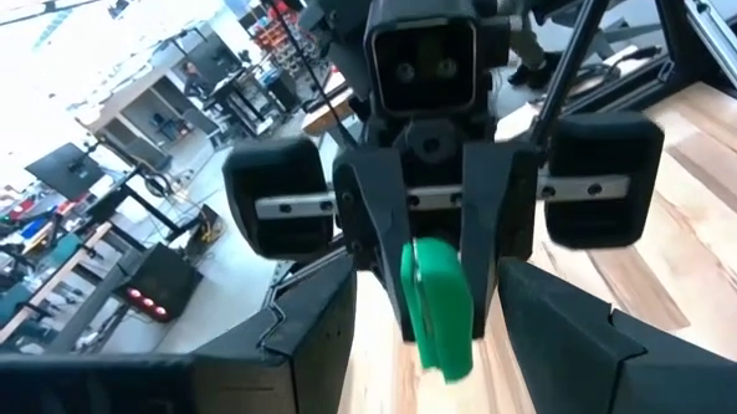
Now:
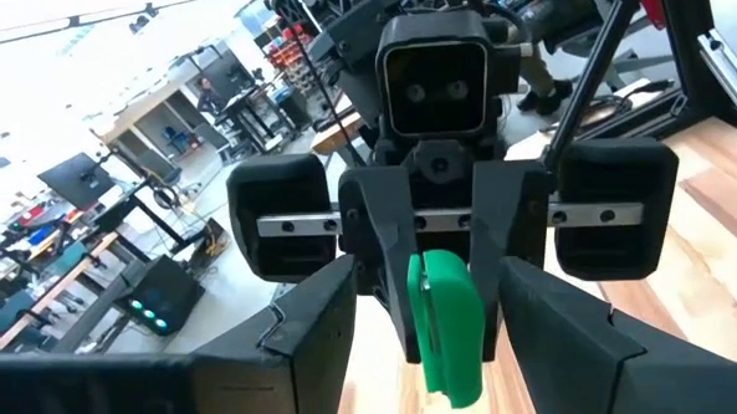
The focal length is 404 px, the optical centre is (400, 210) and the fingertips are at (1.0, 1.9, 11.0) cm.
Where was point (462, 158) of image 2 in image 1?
[453, 136]
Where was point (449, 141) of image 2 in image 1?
[440, 120]
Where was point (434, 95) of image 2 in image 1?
[423, 73]
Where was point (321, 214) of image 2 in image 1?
[317, 195]
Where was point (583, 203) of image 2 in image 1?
[571, 177]
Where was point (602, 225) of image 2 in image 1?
[589, 199]
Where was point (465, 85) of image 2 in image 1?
[454, 62]
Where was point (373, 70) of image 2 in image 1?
[362, 48]
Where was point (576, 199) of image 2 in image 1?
[564, 173]
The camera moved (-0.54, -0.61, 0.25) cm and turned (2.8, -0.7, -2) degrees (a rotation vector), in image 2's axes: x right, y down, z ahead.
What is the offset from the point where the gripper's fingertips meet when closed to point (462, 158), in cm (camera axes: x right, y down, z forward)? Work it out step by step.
In image 1: (453, 136)
Lens distortion: small
With the camera's turn undone = (453, 136) rotated by (-2.8, 0.7, 2) degrees = (460, 158)
Parallax in x = 460 - 462 = -2 px, too small to triangulate
Depth ≈ 18.2 cm
Right of the camera = (x - centre x) × depth / focal length = (462 - 400) × 18.2 / 404 = 2.8 cm
Down from the camera = (y - centre y) × depth / focal length = (158 - 210) × 18.2 / 404 = -2.3 cm
From the fingertips = (right, down, depth) - fingertips = (2.8, -2.3, 18.2) - (1.0, 1.9, 11.0) = (1.8, -4.2, 7.2) cm
Would the fingertips close on that exact spot? no
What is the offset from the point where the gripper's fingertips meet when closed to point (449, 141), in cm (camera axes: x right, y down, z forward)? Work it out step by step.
In image 1: (440, 120)
Lens distortion: small
With the camera's turn undone = (440, 120) rotated by (-2.8, 0.7, 2) degrees = (447, 142)
Parallax in x = 447 - 449 = -2 px, too small to triangulate
Depth ≈ 18.5 cm
Right of the camera = (x - centre x) × depth / focal length = (449 - 400) × 18.5 / 404 = 2.2 cm
Down from the camera = (y - centre y) × depth / focal length = (141 - 210) × 18.5 / 404 = -3.2 cm
From the fingertips = (right, down, depth) - fingertips = (2.2, -3.2, 18.5) - (1.0, 1.9, 11.0) = (1.2, -5.1, 7.5) cm
Would the fingertips close on that exact spot? no
